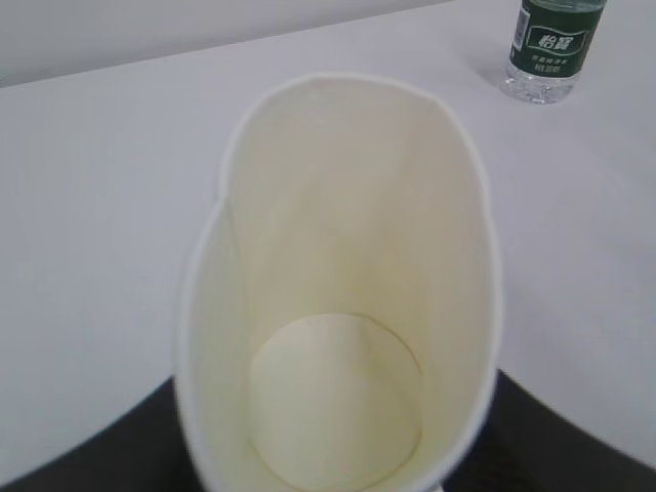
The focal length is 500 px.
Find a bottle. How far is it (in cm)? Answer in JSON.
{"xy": [552, 49], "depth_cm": 40.0}
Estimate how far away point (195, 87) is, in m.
0.454
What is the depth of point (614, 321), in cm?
28.0
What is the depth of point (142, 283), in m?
0.302
